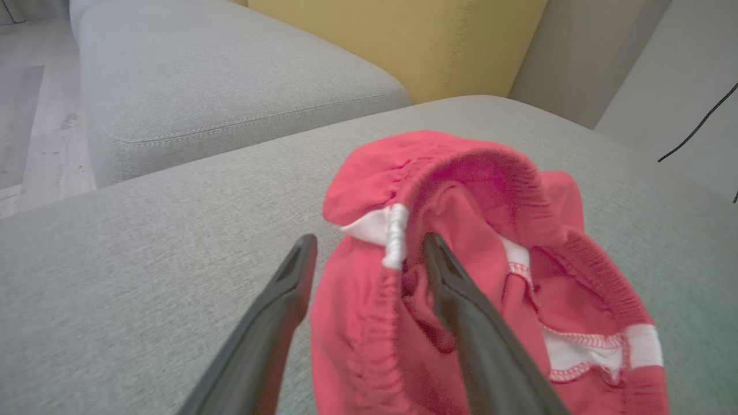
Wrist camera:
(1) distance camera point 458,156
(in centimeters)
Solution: The camera is 10.2 centimeters from point 458,156.
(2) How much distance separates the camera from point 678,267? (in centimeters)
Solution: Maybe 22.1 centimeters.
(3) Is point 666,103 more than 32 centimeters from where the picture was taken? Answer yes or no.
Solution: yes
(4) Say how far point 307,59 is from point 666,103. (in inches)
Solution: Approximately 36.8 inches.
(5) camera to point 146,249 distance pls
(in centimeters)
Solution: I'd estimate 17.1 centimeters.
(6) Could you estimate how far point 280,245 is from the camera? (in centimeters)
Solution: Maybe 18.0 centimeters.
